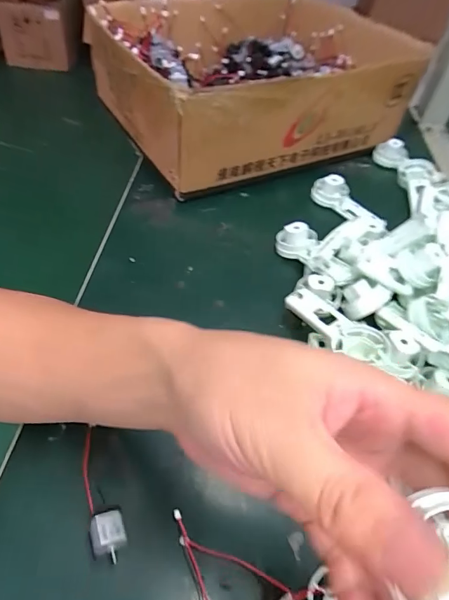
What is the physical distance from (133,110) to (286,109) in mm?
179

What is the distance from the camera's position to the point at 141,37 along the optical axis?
546 mm

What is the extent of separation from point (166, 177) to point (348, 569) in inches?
16.01

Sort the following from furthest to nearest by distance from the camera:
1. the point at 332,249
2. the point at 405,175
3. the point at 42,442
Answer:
1. the point at 405,175
2. the point at 332,249
3. the point at 42,442

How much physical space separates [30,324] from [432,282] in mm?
313

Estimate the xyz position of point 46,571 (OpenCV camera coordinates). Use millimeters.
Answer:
(-106, 160, 233)

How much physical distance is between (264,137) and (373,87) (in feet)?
0.503

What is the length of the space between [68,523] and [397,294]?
0.319 meters

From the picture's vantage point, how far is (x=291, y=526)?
25.5cm

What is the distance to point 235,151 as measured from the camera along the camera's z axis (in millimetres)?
442

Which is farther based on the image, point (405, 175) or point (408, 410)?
point (405, 175)

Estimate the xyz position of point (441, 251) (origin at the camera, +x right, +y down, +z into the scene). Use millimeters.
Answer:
(180, -41, 347)

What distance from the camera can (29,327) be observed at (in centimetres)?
23.9

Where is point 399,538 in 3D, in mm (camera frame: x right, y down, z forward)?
(42, 58, 101)

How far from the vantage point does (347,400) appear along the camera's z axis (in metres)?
0.143

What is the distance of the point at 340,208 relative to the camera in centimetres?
48.5

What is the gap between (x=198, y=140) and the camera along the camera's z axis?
40.2 centimetres

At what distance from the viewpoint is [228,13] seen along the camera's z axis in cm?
68.2

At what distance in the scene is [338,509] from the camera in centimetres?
11.1

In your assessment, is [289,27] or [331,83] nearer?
[331,83]

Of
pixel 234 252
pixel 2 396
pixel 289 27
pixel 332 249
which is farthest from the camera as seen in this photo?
pixel 289 27

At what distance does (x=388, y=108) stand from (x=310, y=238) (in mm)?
250
